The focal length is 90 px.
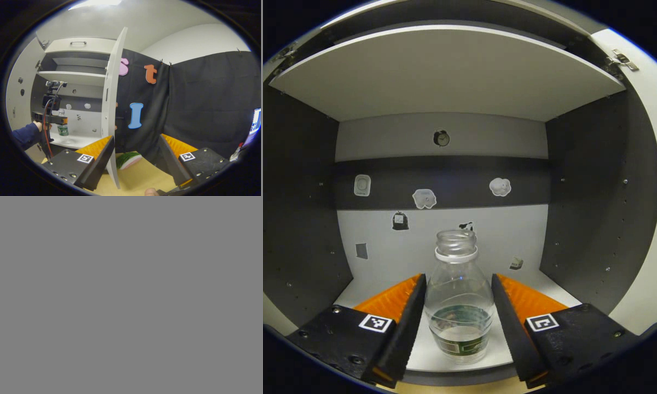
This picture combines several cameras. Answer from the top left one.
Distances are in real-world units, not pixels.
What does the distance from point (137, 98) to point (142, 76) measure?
269 mm

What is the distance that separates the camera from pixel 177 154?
0.071 meters

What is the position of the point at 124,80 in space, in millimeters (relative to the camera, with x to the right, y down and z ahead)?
(-61, -191, 812)

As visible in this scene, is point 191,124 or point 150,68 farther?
point 150,68

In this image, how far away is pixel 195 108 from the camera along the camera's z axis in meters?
0.681

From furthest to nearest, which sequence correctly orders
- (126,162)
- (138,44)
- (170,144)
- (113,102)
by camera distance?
(138,44)
(126,162)
(113,102)
(170,144)

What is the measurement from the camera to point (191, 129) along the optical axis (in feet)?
2.112

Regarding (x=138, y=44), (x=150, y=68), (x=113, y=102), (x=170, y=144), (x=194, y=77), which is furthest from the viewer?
(x=138, y=44)

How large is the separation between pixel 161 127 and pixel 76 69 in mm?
1107

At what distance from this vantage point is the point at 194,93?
732 millimetres

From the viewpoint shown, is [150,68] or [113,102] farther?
[150,68]

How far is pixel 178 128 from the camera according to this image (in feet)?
2.558

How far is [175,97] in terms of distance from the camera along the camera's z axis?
0.923 metres

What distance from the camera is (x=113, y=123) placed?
180 millimetres

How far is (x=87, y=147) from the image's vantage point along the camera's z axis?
3.67 inches

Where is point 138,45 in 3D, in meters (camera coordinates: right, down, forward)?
(0.189, -1.640, 2.001)

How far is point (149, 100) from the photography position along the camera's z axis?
3.015 ft

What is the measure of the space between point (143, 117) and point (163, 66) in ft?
2.666

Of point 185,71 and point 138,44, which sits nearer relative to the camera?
point 185,71

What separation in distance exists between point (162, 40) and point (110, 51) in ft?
6.089

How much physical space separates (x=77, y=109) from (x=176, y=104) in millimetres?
992

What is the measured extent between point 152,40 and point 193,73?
1629 mm

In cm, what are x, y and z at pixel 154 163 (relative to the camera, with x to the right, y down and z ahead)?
(30.7, 98.5, 82.3)
